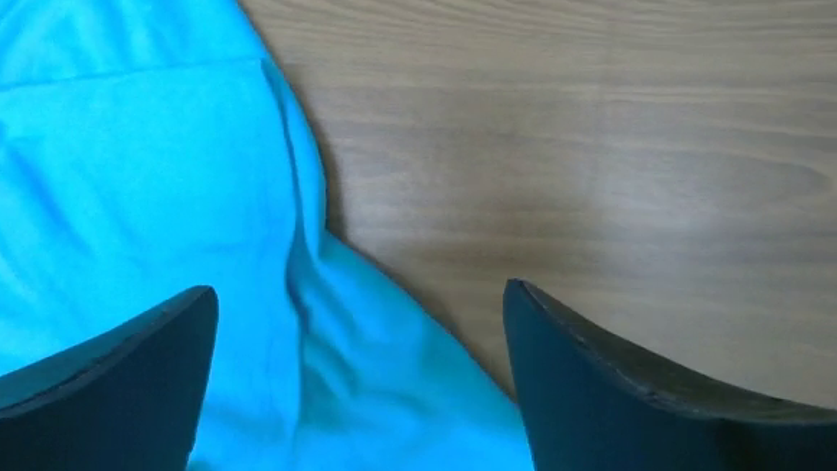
The straight-line distance between the gripper tips and the t-shirt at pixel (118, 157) is 16.8 cm.
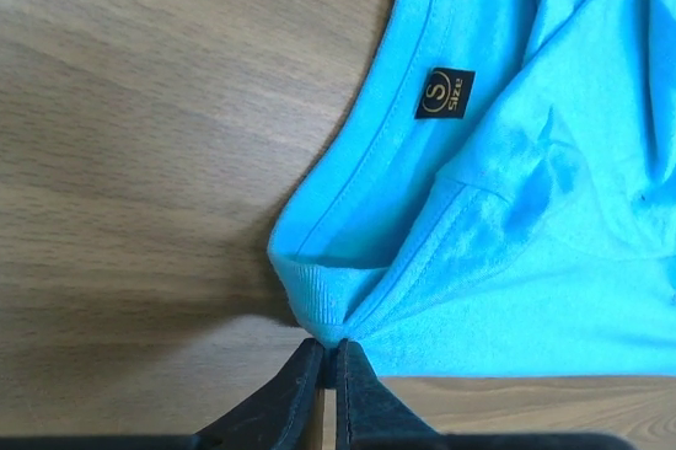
The straight-line distance between the gripper tips and the t-shirt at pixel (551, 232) is 11.8 cm.
